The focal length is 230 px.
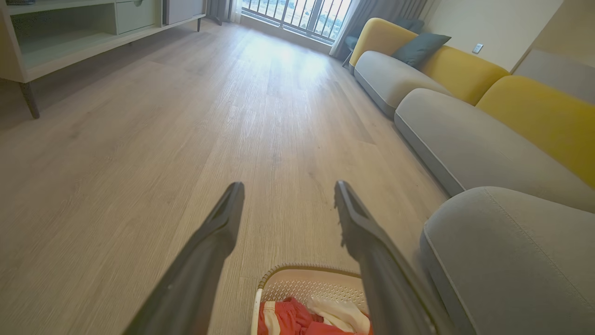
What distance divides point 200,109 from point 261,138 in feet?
1.16

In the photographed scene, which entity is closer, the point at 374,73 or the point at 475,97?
the point at 475,97

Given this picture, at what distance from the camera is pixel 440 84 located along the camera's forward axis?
1.97 m

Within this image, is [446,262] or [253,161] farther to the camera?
[253,161]

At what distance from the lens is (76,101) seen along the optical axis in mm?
911

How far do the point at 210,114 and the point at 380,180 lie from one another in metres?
0.92

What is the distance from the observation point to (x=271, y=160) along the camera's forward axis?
100.3cm

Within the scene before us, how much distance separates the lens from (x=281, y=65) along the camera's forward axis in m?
2.24

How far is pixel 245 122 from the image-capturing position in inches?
46.79

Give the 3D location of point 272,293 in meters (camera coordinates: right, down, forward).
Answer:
(-0.048, 0.280, 0.477)

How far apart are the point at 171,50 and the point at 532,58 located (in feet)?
9.42

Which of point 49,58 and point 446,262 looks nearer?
point 446,262

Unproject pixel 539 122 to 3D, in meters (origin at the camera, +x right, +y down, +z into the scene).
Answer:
(1.510, -0.240, 1.329)

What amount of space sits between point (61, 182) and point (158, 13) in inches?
47.80

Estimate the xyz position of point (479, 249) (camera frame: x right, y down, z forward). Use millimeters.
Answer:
(470, 224, 561)

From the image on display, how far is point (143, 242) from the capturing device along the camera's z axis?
57.4cm

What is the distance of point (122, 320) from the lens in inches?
17.40

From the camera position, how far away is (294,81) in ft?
6.46

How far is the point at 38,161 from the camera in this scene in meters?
0.65

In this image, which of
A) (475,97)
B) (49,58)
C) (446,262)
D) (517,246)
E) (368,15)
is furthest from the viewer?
(368,15)

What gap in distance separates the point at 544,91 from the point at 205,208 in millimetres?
2094

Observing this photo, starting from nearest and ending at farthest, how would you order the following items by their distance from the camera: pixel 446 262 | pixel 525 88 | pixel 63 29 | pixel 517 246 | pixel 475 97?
pixel 517 246 → pixel 446 262 → pixel 63 29 → pixel 525 88 → pixel 475 97

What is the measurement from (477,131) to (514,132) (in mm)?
457
